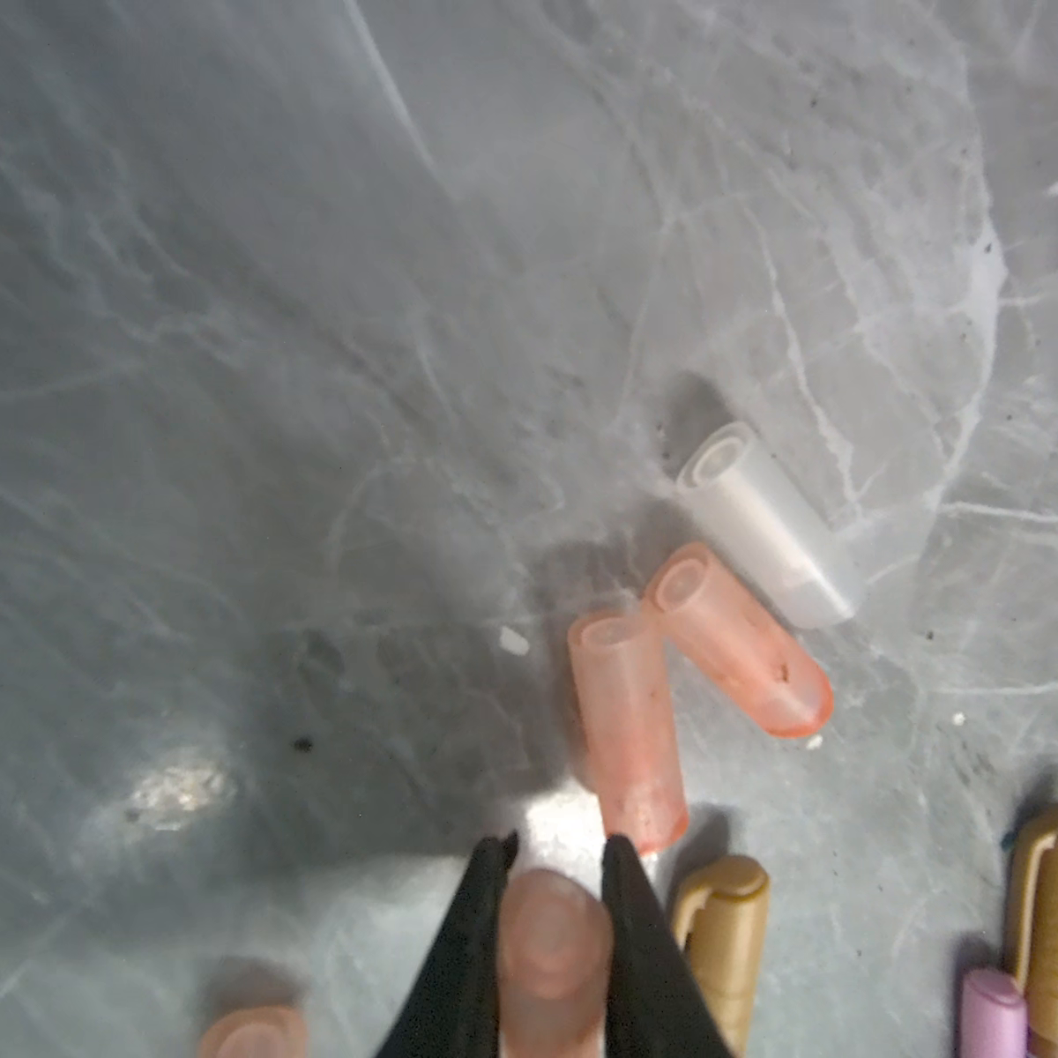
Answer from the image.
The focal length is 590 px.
What's the end-to-end length of the orange-pink cap @ 712,614? 0.039 m
How far back from the lens is the translucent pink cap @ 994,1008? 0.139 m
Grasp planning: width of the orange-pink cap @ 712,614? 0.014 m
Estimate, in the real 3D scene, the distance from the orange-pink cap @ 712,614 to the translucent pink cap @ 994,1008. 0.129 m
